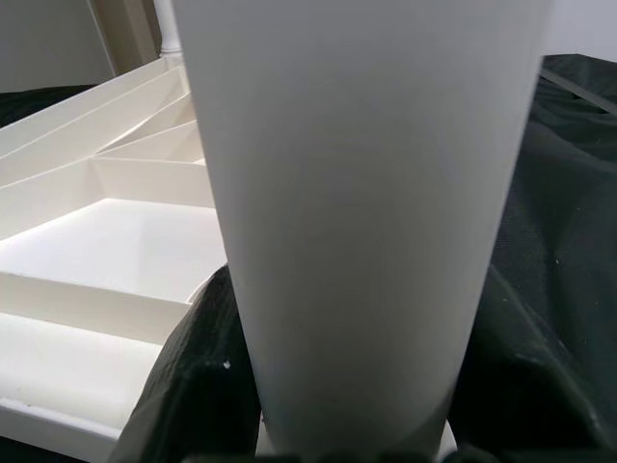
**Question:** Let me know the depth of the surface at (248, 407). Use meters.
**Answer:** 0.061

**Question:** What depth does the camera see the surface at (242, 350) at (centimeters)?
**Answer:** 6.0

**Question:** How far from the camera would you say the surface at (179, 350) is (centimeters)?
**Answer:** 5.9

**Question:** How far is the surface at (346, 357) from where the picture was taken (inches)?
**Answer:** 2.1

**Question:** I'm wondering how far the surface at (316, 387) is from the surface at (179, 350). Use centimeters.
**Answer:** 2.1

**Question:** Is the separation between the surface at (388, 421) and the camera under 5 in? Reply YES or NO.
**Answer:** YES

